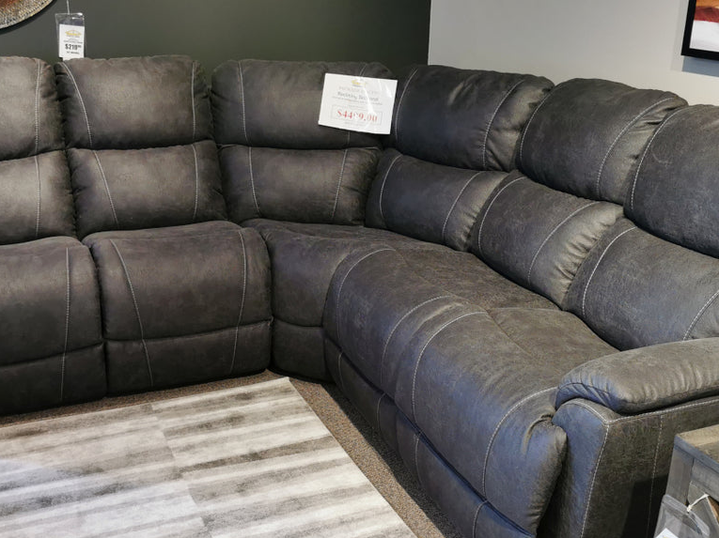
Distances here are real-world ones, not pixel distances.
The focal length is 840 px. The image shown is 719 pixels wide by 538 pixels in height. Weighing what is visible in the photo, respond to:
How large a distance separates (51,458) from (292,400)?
0.81 m

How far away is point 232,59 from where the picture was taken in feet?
12.3

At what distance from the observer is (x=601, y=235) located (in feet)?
8.21

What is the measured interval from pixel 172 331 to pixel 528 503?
143cm

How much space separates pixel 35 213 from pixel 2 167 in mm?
205

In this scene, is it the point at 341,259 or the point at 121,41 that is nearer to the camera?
the point at 341,259

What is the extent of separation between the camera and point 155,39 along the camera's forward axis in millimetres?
3617

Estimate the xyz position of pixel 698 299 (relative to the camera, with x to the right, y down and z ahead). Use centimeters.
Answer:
(83, 8, 210)

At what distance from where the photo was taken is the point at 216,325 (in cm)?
285

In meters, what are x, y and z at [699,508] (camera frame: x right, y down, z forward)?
(0.61, 0.43, 1.52)

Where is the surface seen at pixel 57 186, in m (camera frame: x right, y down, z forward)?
(-1.10, -0.30, 3.01)

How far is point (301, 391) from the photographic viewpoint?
2.96 m

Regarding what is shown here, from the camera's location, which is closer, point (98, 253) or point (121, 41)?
point (98, 253)

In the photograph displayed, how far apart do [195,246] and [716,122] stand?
1.64 metres

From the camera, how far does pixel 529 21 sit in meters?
3.47

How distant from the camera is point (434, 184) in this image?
311 cm

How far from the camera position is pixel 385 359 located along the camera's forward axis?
241 centimetres

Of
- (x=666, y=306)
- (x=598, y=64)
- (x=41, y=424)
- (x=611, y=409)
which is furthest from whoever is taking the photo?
(x=598, y=64)

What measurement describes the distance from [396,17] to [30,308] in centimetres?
231

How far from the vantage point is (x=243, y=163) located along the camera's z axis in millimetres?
3326

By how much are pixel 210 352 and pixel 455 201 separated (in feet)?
3.34

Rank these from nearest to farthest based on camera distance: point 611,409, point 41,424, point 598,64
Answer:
point 611,409, point 41,424, point 598,64

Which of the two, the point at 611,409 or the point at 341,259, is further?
the point at 341,259
